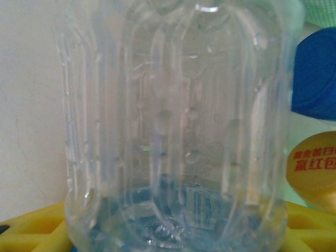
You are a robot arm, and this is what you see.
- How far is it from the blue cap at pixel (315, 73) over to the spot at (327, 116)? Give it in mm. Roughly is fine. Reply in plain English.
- I get 16mm.
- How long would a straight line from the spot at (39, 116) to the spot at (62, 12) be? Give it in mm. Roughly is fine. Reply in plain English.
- Around 44mm.
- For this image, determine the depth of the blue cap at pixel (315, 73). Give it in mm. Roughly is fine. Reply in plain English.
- About 72mm.
